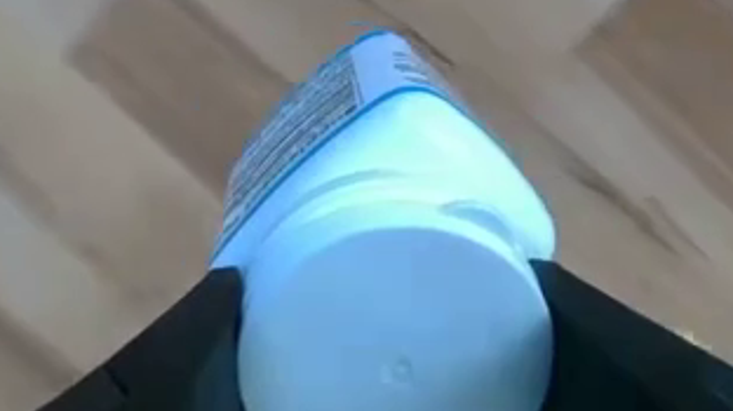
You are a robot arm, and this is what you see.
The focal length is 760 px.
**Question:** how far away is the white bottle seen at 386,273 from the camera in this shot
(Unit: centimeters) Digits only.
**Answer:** 8.8

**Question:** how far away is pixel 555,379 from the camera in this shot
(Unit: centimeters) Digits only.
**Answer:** 9.1

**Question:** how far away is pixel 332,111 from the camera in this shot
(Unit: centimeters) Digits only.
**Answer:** 12.0

